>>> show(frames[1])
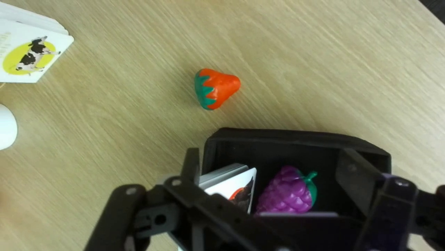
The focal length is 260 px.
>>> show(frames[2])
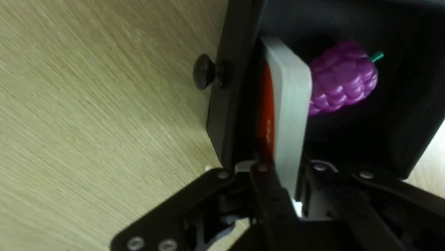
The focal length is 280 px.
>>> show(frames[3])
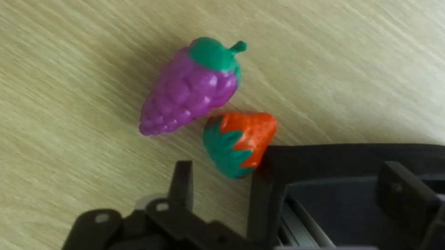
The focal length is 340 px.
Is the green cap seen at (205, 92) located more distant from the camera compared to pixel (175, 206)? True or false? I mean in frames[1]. True
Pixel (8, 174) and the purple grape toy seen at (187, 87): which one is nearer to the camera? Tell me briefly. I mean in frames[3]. The purple grape toy seen at (187, 87) is in front.
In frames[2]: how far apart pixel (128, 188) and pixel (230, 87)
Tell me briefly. Approximately 15.7 cm.
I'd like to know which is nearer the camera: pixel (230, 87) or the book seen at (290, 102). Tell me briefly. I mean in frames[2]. Closer: the book seen at (290, 102)
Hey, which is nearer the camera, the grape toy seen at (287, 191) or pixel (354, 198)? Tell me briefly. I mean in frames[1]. Pixel (354, 198) is closer.
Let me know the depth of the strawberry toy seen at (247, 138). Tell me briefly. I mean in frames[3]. It's 20.4 cm away.
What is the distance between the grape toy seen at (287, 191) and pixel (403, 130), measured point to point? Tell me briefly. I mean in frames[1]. About 14.4 cm.
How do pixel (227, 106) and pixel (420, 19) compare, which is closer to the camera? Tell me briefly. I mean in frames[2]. I'd say pixel (227, 106).
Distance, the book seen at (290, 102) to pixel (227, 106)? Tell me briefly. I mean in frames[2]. It comes to 4.9 cm.
